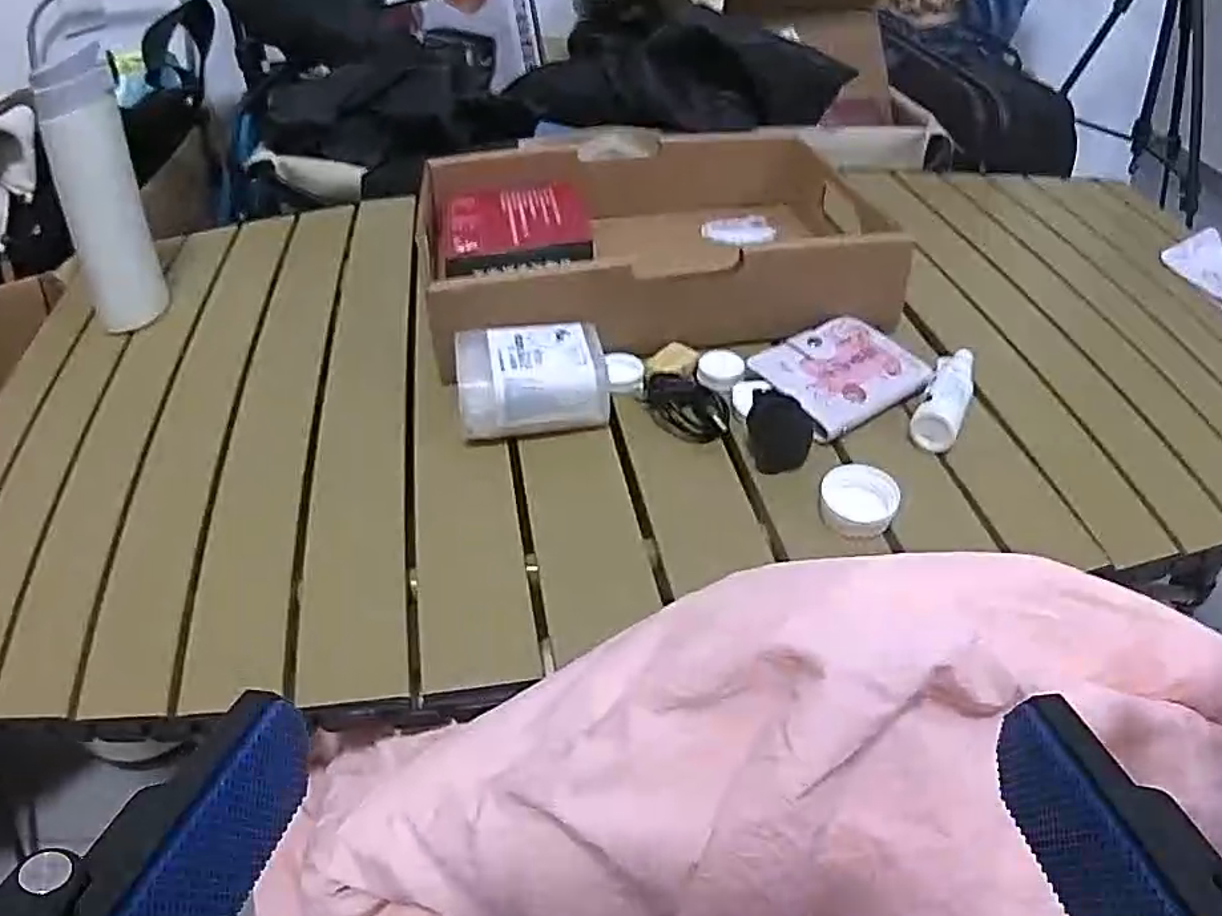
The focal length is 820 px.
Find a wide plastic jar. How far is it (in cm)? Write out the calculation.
Position in the image: (531, 382)
Edges: (455, 387), (607, 374)
Apparent size = √((607 − 455)² + (387 − 374)²) = 153 px
True size ≈ 8.1 cm
Depth = focal length × true size / apparent size = 820 × 8.1 / 153 = 43.4 cm
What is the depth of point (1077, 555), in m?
0.391
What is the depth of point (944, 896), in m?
0.202
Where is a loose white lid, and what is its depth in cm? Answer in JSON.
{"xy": [858, 499], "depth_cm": 40.2}
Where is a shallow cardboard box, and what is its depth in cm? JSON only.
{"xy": [657, 279], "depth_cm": 47.5}
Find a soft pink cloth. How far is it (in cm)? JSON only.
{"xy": [790, 747], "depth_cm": 22.5}
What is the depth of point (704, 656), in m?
0.262
